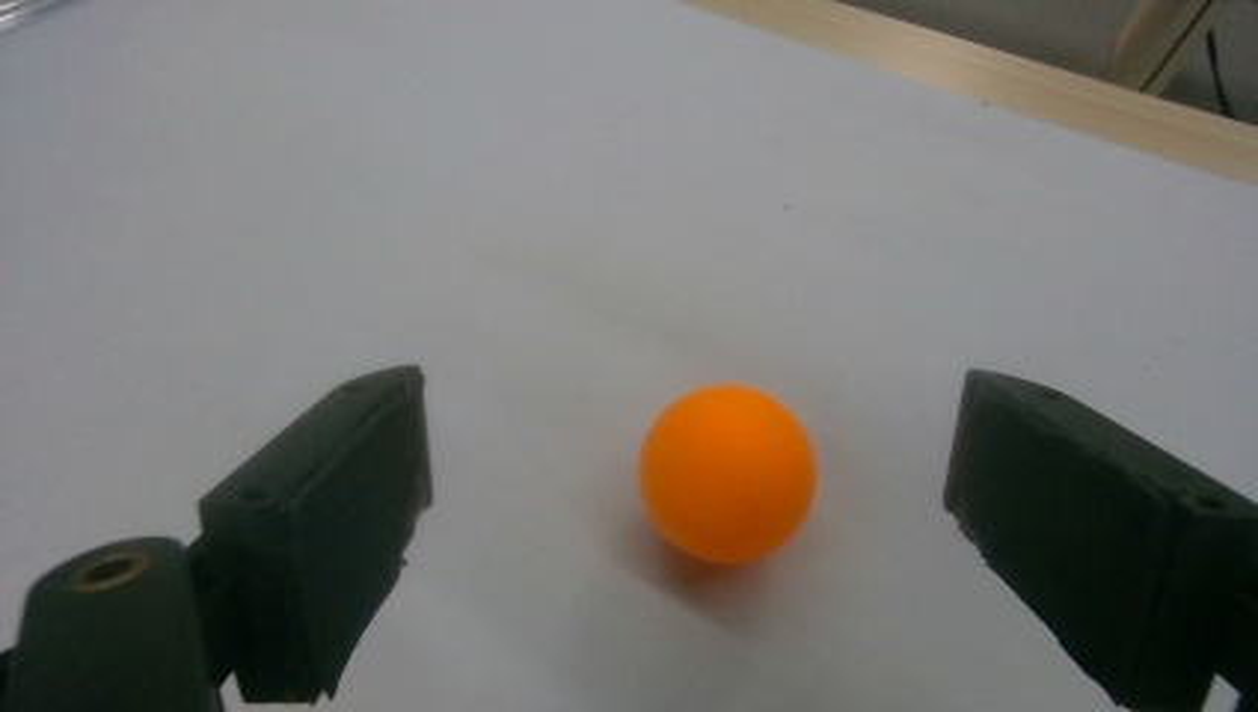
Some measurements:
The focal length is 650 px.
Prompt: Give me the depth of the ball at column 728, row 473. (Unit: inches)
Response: Estimated at 5.5 inches.

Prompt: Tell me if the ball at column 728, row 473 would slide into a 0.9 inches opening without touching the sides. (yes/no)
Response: no

